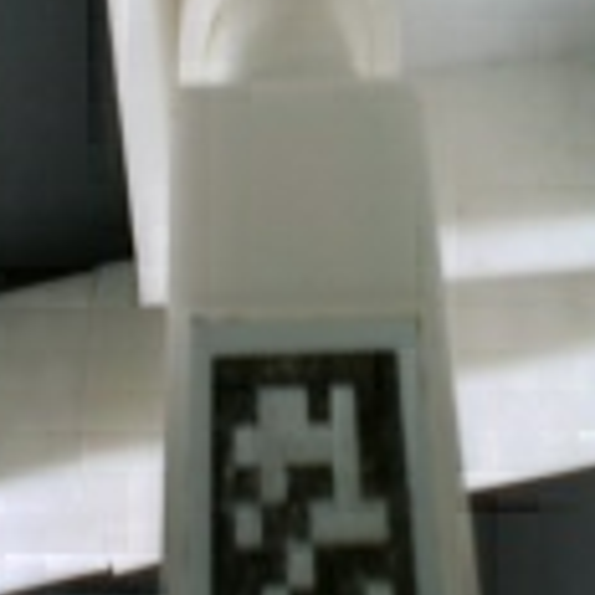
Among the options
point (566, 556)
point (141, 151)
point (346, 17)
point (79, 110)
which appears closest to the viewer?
point (346, 17)

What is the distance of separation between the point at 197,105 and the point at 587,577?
0.181 m

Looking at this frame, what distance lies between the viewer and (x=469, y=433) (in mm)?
156

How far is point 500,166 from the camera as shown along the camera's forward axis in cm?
15.2

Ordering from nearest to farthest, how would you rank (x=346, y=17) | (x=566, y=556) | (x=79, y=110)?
(x=346, y=17)
(x=79, y=110)
(x=566, y=556)

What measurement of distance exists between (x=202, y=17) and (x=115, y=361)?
0.068m

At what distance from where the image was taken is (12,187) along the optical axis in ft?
0.531

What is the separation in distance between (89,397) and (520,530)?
0.121m

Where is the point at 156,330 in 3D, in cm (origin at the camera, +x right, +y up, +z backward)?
(-2.9, -0.4, -16.4)

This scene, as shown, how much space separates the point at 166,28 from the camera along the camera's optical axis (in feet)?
0.407

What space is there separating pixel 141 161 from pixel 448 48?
2.29 inches

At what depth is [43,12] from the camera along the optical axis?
0.146 m

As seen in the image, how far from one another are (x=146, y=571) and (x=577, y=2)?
0.136m

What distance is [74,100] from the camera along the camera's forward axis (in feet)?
0.507

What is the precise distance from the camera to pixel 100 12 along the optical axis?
14.7 cm

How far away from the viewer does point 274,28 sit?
0.313 feet

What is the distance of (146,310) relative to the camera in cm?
16.6

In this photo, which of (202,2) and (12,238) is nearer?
(202,2)

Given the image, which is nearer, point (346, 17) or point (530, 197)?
point (346, 17)

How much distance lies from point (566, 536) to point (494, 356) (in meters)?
0.090

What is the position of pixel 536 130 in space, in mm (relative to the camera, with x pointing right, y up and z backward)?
(45, 18, -156)

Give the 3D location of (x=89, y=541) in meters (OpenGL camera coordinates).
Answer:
(-0.042, -0.028, -0.162)
